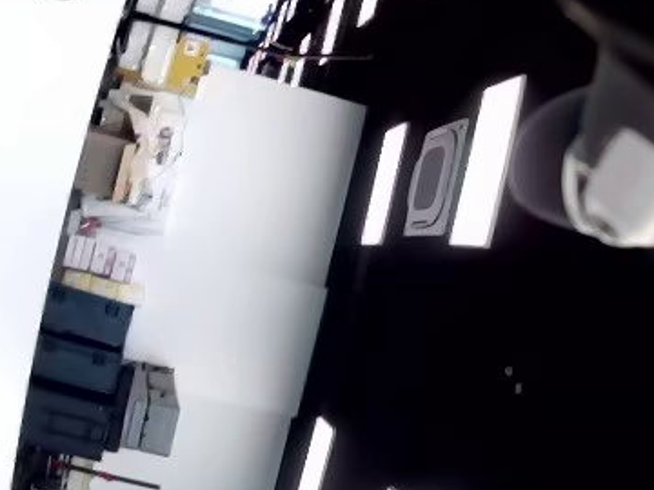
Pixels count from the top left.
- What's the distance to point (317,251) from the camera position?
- about 4.56 metres
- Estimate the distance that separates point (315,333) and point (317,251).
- about 0.51 metres
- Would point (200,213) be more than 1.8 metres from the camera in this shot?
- yep
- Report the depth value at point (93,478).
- about 4.46 metres
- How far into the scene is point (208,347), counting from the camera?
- about 4.50 metres
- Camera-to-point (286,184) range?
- about 4.46 metres
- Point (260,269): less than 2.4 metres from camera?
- nope
